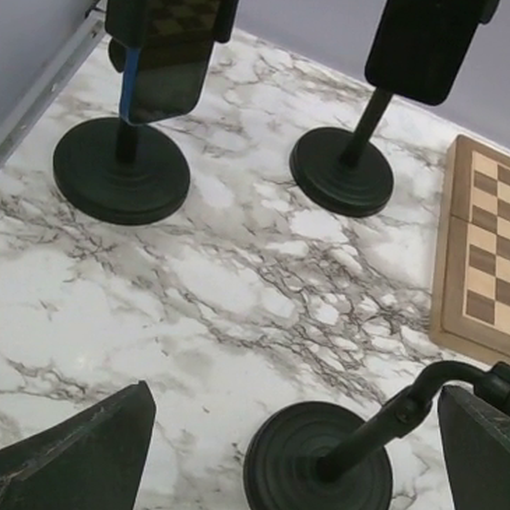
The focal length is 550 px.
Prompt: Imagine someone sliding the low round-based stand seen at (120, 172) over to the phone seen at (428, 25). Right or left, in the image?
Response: Right.

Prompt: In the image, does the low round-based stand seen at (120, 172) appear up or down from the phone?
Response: Down.

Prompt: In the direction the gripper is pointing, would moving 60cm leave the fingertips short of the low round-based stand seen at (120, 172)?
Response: No.

